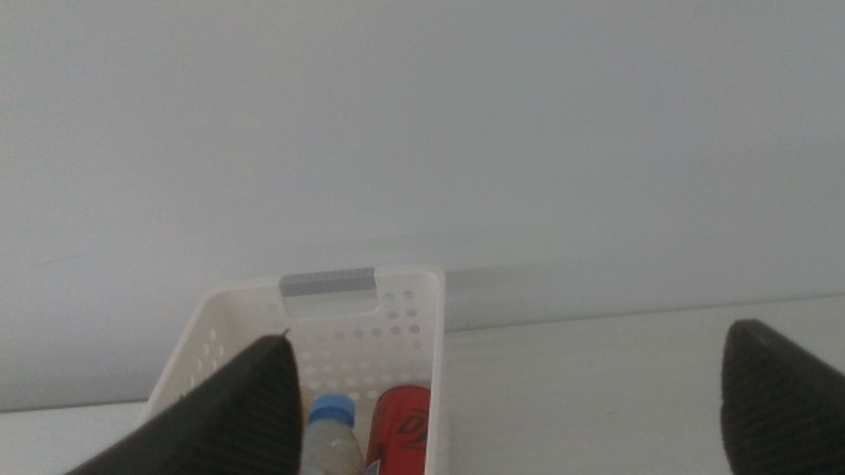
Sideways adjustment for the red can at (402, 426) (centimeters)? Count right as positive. -6.6
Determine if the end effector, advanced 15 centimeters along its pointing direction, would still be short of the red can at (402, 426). Yes
